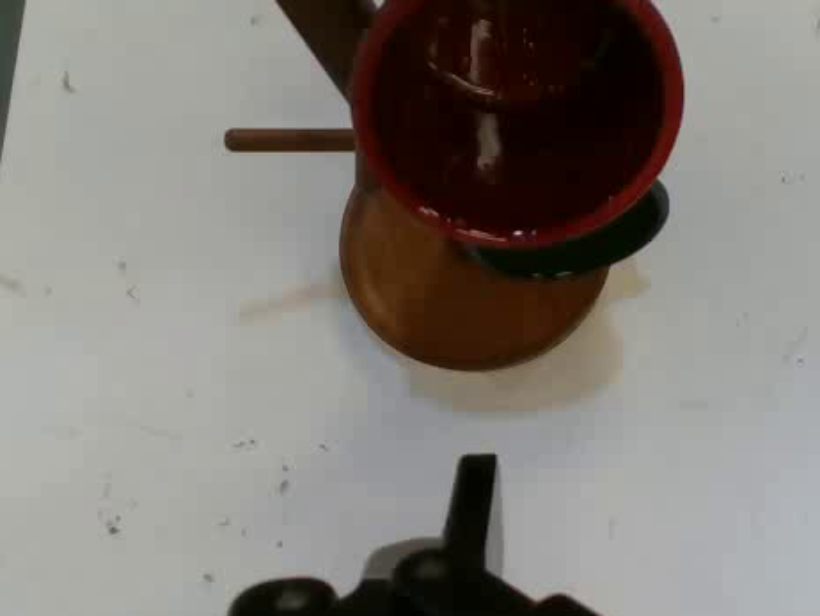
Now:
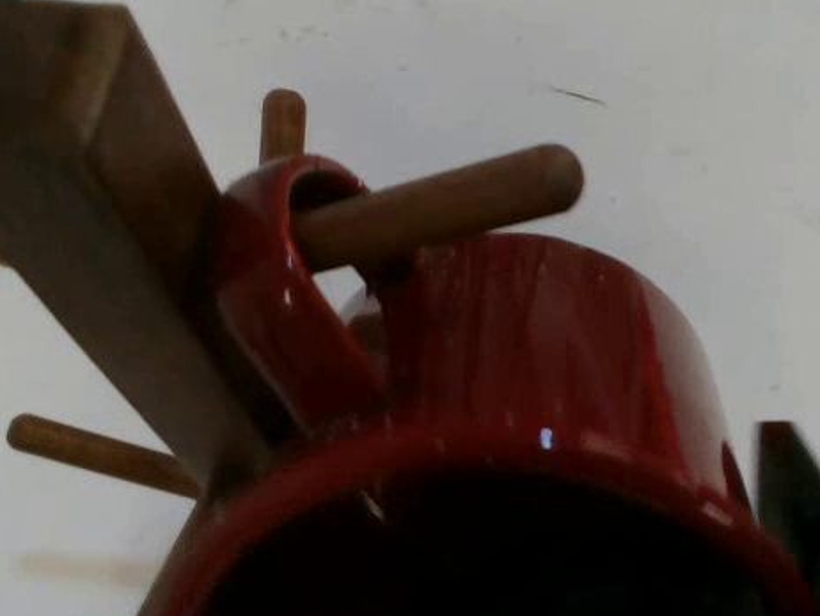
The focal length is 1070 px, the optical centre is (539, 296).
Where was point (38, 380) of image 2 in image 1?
[188, 190]
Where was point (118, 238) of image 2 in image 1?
out of view
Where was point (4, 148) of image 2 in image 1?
out of view
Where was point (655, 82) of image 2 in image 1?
out of view
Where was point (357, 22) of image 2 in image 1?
out of view
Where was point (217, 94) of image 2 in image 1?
out of view
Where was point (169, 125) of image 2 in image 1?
out of view
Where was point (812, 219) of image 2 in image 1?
out of view
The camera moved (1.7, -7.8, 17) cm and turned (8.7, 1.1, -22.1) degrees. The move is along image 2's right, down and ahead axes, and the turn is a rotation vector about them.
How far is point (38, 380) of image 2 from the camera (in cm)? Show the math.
In image 1: (188, 190)
Lens distortion: small
Without the rotation = (188, 190) rotated by (-8.7, -1.1, 22.1) degrees = (205, 221)
Shift in x = 205 - 38 = 167 px
Pixels from centre = 205 - 539 = -334 px
Depth = (focal length · move right - pixels from centre · move ahead) / shift = (1070 · 1.7 - (-334) · 17) / 167 = (1819 - (-5678)) / 167 = 7497 / 167 = 44.9 cm
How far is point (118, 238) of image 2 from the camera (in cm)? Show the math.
In image 1: out of view, so can't triangulate
Depth by eye ≈ 15.1 cm
